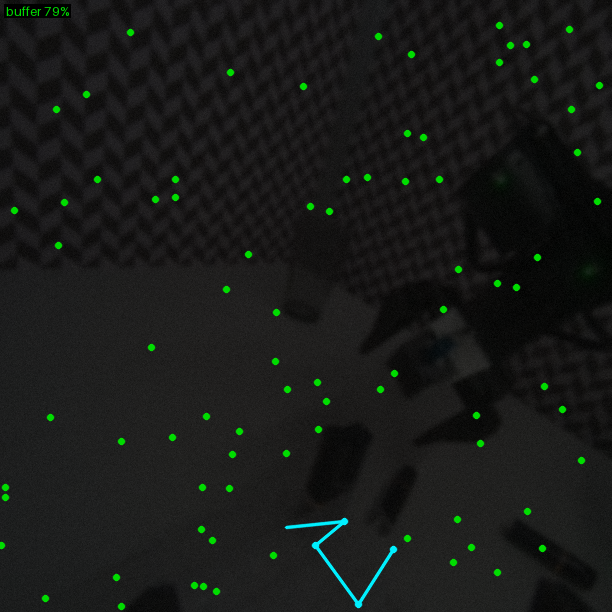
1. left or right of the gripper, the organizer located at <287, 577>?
left
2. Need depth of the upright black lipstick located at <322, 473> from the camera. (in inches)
12 inches
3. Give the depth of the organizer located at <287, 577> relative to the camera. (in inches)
11 inches
